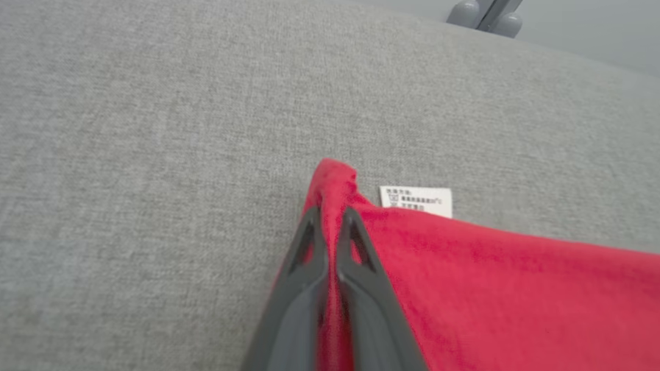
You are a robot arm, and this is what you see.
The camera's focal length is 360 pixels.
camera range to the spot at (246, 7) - 0.187 meters
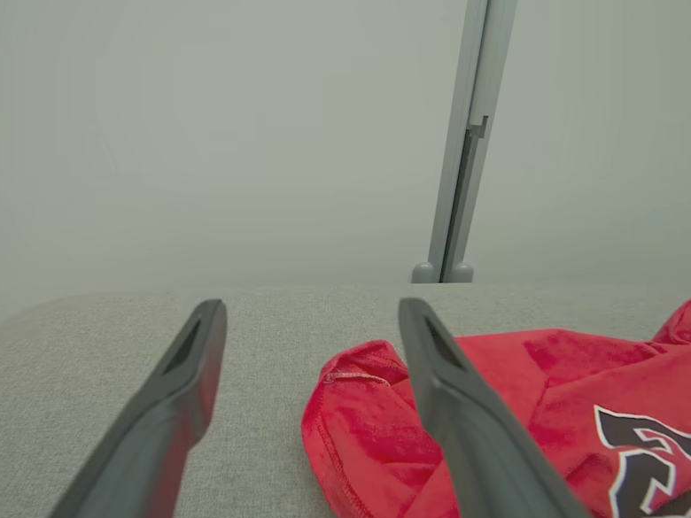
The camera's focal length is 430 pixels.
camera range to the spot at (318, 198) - 0.757 meters
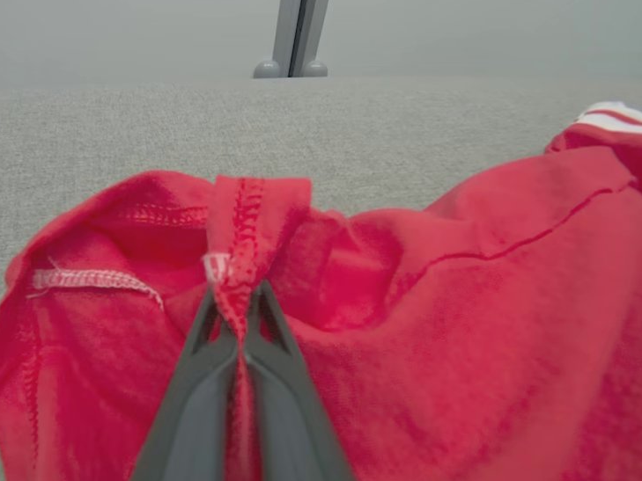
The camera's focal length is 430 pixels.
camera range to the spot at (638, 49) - 0.875 meters
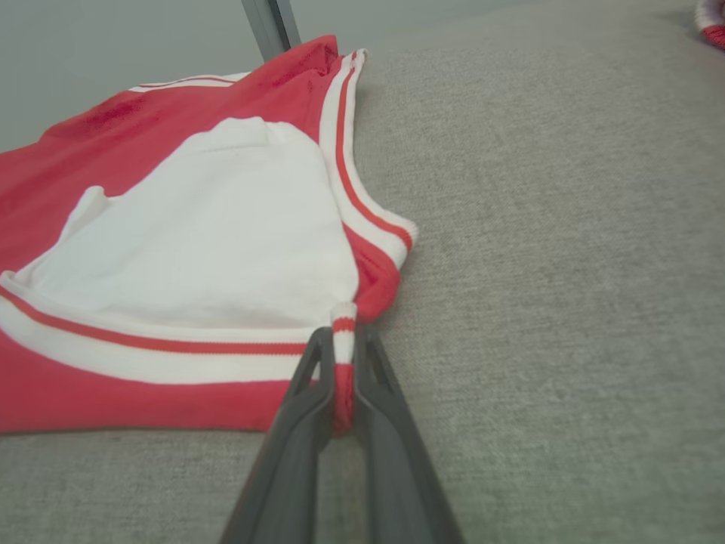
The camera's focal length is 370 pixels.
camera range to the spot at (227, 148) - 0.163 meters
